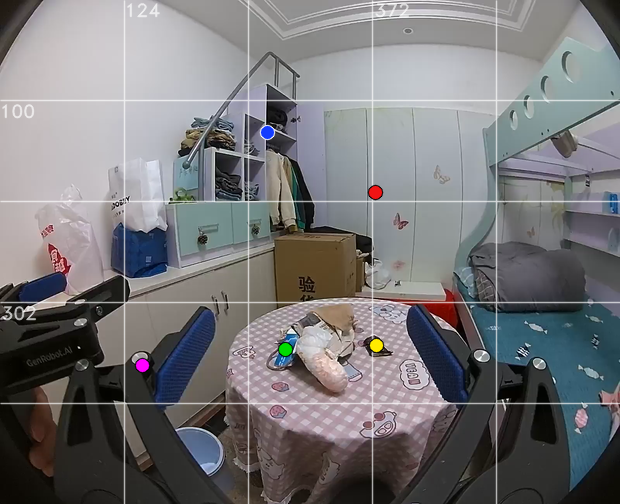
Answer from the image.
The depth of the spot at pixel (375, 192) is 190.7 centimeters.
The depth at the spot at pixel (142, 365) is 6.1 centimeters.
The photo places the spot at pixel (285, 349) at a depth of 47.4 centimeters.
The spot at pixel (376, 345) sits 49.0 centimeters from the camera.
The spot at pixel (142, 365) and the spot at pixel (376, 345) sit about 51.6 centimeters from each other.
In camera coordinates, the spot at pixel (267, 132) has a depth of 167.6 centimeters.
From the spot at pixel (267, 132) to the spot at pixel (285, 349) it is 161.9 centimeters.
